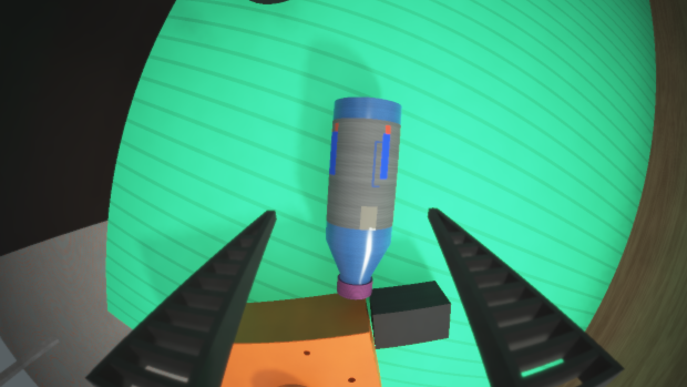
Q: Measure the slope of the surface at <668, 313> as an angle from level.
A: 90 degrees
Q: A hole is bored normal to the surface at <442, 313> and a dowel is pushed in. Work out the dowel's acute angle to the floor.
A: 90 degrees
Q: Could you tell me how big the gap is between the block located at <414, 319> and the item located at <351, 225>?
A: 1.1 centimeters
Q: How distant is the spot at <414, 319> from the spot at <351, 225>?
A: 9.9 centimeters
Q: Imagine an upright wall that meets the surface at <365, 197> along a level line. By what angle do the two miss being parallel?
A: 88 degrees
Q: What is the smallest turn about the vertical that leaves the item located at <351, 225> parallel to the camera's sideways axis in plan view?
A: 86 degrees
